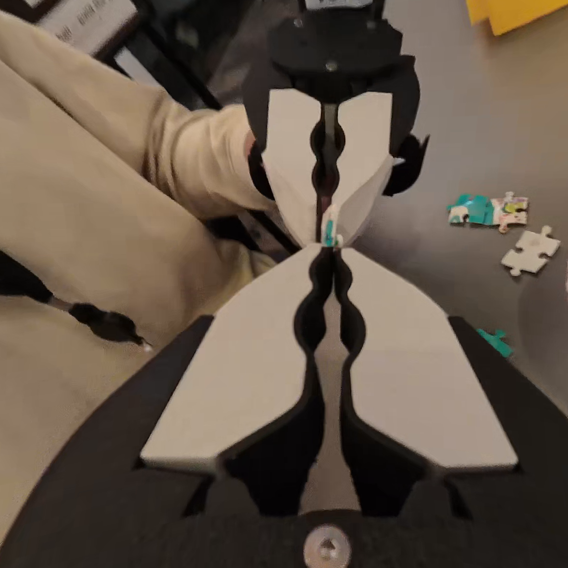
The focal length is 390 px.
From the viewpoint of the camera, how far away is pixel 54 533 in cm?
5.9

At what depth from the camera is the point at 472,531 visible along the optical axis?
0.05 meters

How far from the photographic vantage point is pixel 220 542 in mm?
51

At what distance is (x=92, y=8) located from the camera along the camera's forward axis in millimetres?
667

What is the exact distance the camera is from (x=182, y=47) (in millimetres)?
3689

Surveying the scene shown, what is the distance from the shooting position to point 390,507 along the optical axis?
0.23 m

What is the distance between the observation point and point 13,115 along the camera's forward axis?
13.37 inches

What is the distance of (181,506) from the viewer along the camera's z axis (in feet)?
0.20

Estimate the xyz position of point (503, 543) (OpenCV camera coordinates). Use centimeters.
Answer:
(2.9, 3.4, 4.6)

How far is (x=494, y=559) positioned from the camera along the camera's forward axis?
0.04 metres
